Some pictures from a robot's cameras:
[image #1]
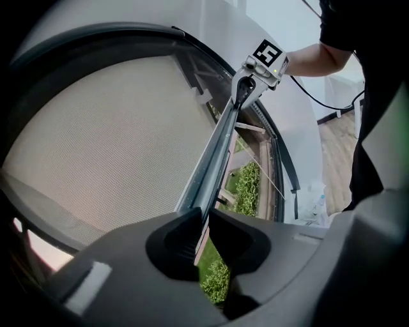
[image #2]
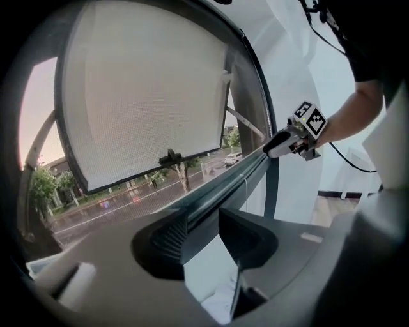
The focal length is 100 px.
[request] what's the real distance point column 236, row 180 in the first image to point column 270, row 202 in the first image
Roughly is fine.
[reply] 505 centimetres
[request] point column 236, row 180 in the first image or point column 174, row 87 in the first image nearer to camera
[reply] Point column 174, row 87 in the first image
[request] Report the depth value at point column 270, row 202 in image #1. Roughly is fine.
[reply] 34 centimetres
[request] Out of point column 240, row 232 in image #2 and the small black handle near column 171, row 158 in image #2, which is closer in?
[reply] Point column 240, row 232 in image #2
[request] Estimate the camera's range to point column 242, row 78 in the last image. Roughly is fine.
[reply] 46 centimetres
